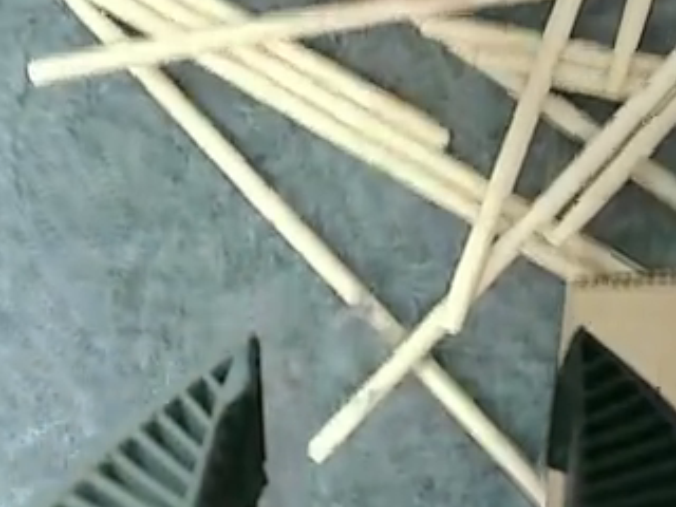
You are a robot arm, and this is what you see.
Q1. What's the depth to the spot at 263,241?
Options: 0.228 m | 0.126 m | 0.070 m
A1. 0.228 m

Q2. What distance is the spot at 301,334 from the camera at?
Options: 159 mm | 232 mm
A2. 232 mm

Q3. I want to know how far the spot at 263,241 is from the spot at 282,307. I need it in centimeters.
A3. 1.6 cm

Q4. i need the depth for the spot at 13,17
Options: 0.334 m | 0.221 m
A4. 0.221 m

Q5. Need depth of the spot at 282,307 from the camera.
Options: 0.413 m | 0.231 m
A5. 0.231 m

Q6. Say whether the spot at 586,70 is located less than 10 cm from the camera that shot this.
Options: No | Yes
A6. No

